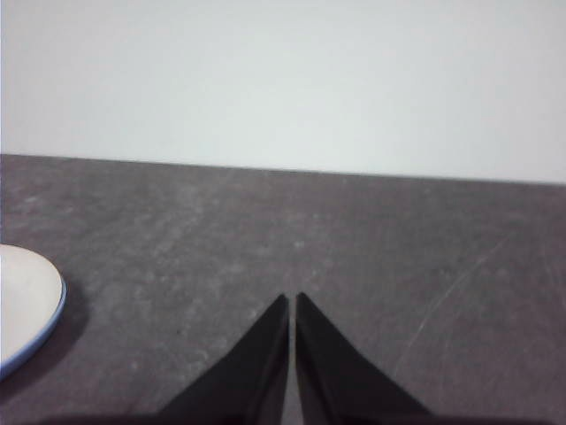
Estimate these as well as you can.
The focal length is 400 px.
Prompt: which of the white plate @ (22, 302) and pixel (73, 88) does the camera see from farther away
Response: pixel (73, 88)

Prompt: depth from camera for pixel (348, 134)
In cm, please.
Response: 69.7

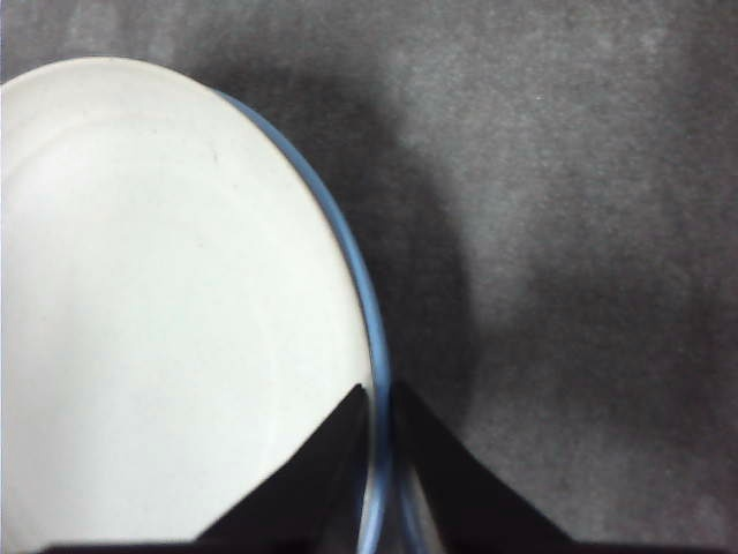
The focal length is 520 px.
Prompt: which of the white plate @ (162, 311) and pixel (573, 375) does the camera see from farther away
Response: white plate @ (162, 311)

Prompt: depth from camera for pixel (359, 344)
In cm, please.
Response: 13.5

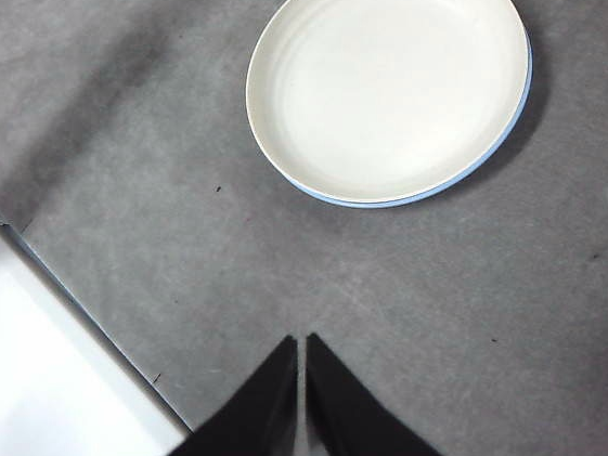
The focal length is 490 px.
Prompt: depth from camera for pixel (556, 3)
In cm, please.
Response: 36.1

